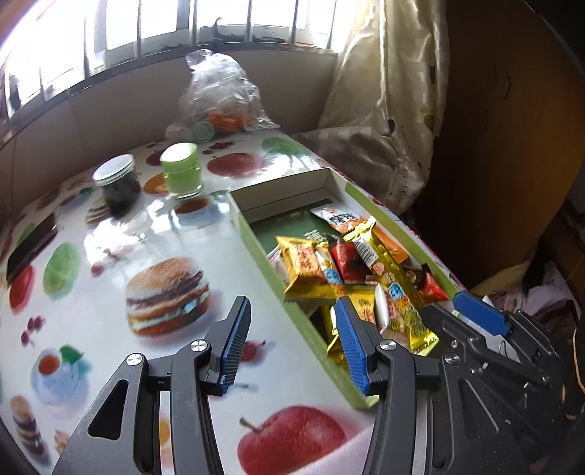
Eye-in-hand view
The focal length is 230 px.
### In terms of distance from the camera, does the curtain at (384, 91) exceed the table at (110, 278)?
Yep.

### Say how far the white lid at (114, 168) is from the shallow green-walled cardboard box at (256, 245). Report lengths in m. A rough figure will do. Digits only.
0.25

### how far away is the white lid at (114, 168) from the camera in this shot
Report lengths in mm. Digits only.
233

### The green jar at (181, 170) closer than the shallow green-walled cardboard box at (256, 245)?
Nope.

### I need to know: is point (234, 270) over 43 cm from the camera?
Nope.

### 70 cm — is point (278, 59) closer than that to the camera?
Yep.

